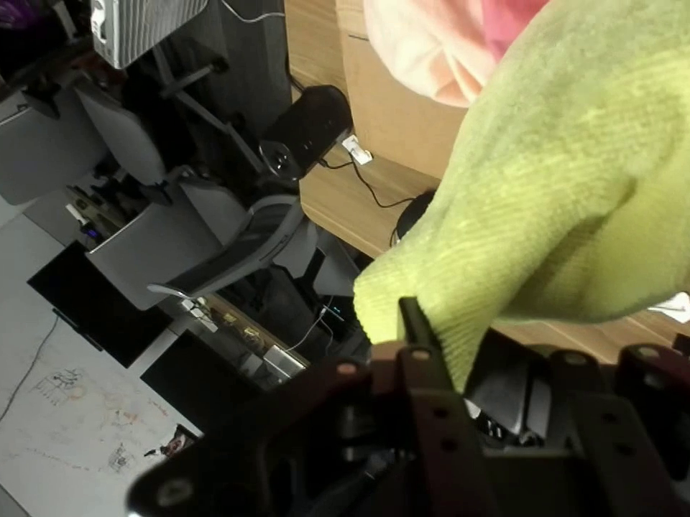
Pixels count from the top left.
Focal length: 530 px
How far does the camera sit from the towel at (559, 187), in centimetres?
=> 13.0 cm.
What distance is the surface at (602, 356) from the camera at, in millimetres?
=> 1085 mm.
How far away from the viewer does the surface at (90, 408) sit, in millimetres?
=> 3130 mm.
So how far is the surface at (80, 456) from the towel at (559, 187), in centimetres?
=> 348.9 cm.
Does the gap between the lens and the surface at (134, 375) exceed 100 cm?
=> Yes.
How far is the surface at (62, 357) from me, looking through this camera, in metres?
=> 3.242 m.
